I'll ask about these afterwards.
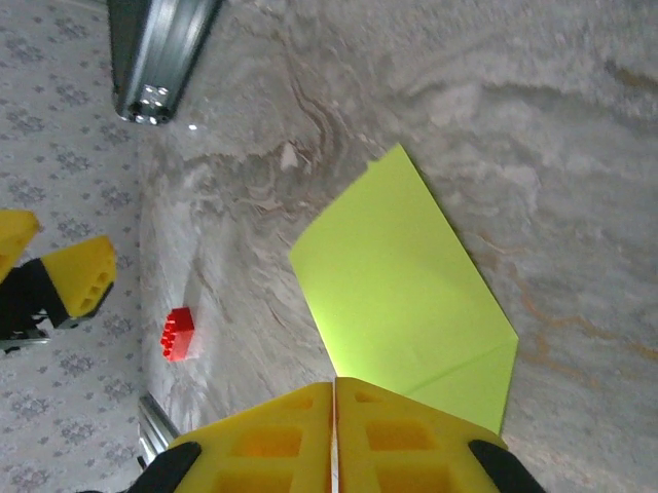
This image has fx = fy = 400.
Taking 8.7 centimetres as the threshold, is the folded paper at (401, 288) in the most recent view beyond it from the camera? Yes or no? yes
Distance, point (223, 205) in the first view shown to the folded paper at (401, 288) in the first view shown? approx. 23.3 centimetres
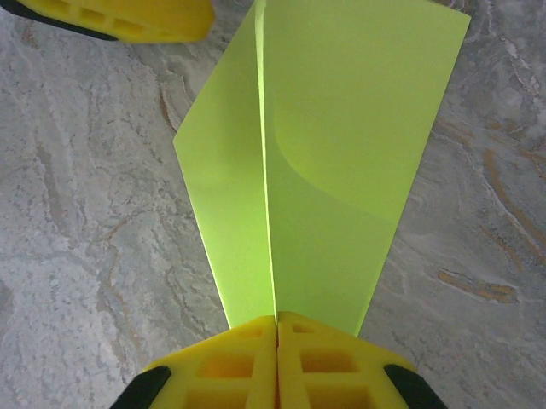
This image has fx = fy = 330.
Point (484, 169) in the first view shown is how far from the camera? approx. 15.1 centimetres
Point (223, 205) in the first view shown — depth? approx. 36.9 centimetres
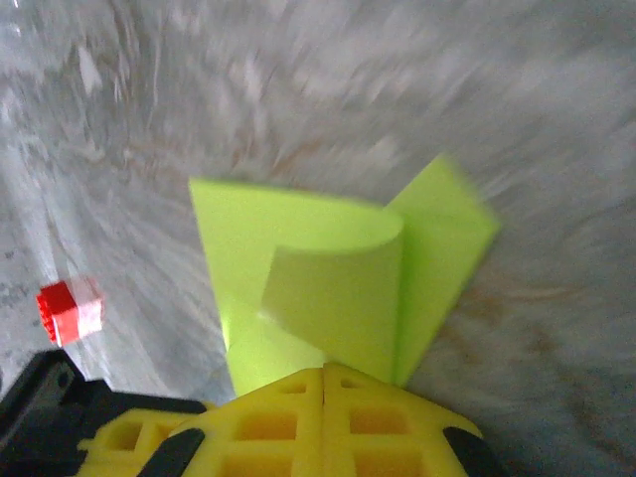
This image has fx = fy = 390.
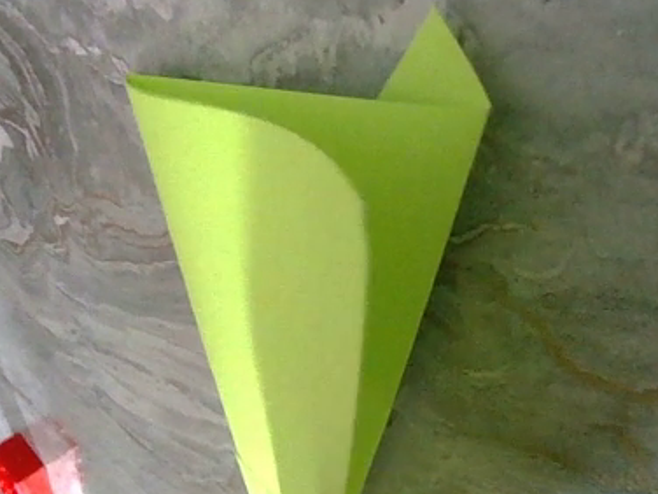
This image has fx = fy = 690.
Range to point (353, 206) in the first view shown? approx. 21.4 centimetres
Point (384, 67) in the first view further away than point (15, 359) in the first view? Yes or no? no
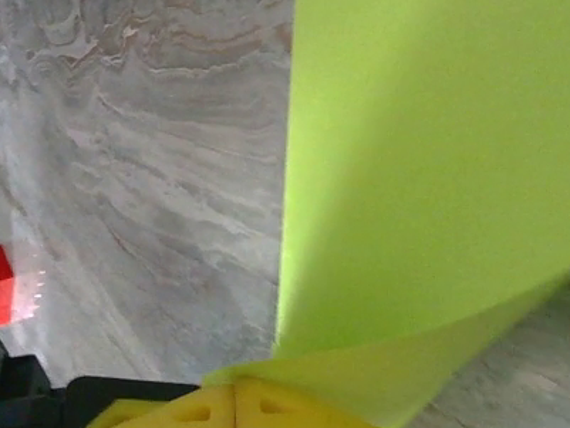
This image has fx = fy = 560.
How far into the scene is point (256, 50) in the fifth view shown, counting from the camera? approx. 14.0 centimetres
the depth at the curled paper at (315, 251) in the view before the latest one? approx. 9.6 centimetres
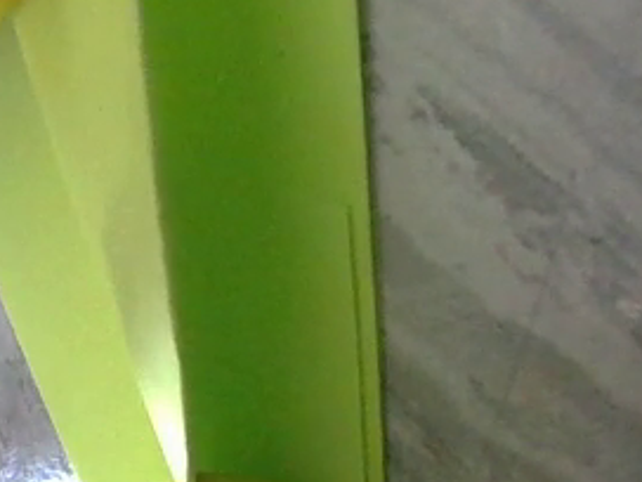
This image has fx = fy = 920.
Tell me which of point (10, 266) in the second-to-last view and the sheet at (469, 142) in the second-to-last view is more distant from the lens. point (10, 266) in the second-to-last view
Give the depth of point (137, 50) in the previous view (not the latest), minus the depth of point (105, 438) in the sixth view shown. 6.9 centimetres
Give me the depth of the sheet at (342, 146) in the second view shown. approx. 12.8 centimetres
